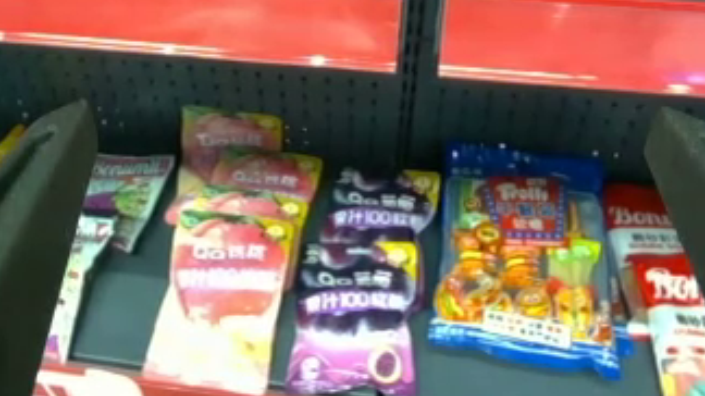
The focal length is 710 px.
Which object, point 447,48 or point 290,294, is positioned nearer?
point 447,48

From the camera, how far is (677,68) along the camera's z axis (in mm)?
301

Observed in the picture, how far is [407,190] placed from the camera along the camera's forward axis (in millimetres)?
741

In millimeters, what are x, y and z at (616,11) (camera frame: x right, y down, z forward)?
(109, -77, 293)

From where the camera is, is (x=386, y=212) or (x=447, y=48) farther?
(x=386, y=212)

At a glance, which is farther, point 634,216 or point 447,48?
point 634,216

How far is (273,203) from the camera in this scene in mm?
714

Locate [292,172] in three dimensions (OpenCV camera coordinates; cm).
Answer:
(-6.4, -2.7, 75.3)

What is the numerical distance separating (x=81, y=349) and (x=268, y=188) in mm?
236

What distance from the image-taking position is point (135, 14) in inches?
12.42

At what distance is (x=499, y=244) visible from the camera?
681mm

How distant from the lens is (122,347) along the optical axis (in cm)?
64.0

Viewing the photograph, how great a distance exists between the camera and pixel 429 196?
0.73 meters

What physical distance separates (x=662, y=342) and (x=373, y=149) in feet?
1.13

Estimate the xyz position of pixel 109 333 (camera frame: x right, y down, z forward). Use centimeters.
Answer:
(-22.2, 12.5, 64.8)

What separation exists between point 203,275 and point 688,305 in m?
0.43

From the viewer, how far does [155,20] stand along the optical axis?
0.32m

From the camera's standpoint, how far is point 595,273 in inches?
26.42

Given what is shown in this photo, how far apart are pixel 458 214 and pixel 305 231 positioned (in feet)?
0.50

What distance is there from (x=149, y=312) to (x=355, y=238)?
209 mm

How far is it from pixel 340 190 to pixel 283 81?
0.421 feet
